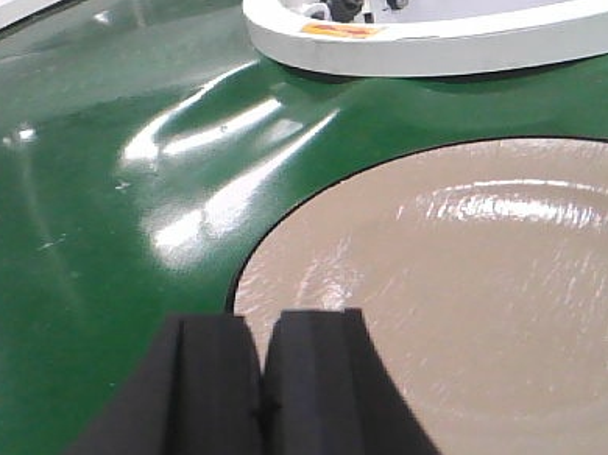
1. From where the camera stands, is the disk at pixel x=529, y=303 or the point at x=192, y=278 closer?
the disk at pixel x=529, y=303
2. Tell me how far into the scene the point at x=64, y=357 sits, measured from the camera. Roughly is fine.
~0.40 m
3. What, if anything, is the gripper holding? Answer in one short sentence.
The gripper doesn't appear to be holding anything.
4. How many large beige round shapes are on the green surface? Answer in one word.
One
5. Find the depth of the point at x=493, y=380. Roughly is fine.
~0.29 m
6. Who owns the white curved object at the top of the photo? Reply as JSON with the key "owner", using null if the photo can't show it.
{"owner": null}
